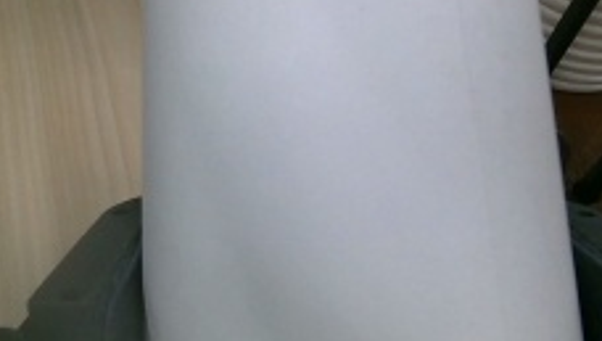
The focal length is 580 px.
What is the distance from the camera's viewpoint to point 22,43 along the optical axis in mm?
210

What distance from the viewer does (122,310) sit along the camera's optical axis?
0.205ft

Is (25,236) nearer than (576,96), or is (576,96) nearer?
(25,236)

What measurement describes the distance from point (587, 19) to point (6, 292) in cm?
18.7

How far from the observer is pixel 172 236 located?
0.193 feet

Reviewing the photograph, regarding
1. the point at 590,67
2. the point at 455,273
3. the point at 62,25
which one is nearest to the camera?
the point at 455,273

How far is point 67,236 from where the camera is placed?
16.9 cm

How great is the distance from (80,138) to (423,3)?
0.518ft

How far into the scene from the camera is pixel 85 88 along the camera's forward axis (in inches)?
7.90

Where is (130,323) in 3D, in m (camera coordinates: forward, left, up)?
(0.064, 0.019, -0.017)

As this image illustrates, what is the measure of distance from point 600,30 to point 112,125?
15.7 centimetres

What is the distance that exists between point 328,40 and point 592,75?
0.167 metres

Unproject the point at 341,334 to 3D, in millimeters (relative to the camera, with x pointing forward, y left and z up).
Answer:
(51, -4, -15)

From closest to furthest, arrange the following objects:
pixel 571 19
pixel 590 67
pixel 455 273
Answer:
pixel 455 273
pixel 571 19
pixel 590 67

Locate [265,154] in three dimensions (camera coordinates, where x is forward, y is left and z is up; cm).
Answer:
(5.4, 0.3, 0.1)

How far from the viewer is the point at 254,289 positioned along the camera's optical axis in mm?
53

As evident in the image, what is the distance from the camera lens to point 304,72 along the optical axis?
5.4cm

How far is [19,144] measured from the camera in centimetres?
18.6

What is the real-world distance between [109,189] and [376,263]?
5.70 inches

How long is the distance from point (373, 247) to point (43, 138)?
0.542ft

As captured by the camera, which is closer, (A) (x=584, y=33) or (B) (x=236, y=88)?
(B) (x=236, y=88)

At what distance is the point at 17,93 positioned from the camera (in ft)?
0.648

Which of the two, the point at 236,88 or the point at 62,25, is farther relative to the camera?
the point at 62,25
